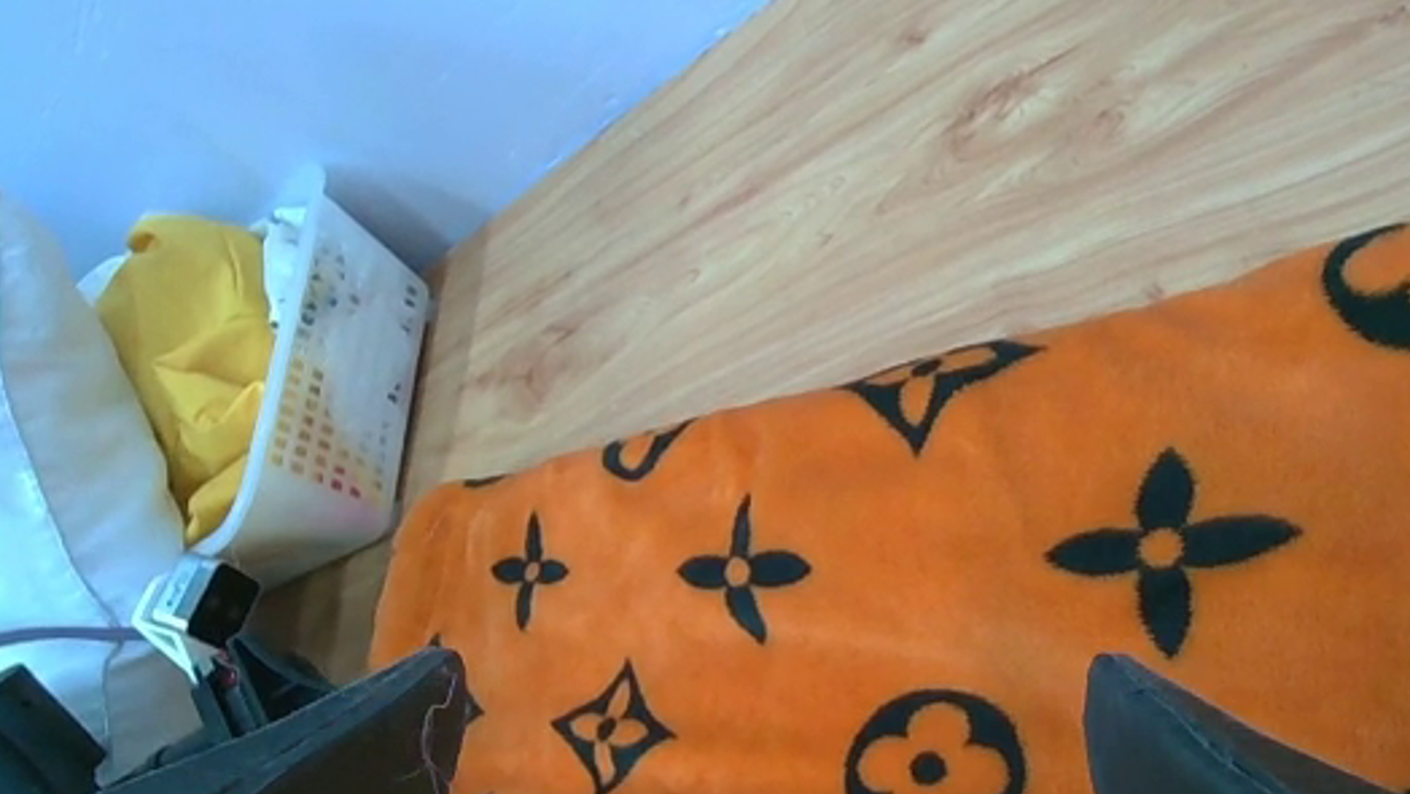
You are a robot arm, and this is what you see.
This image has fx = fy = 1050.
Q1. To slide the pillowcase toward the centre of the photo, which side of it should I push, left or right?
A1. Right.

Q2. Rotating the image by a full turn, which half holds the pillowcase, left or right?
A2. Right.

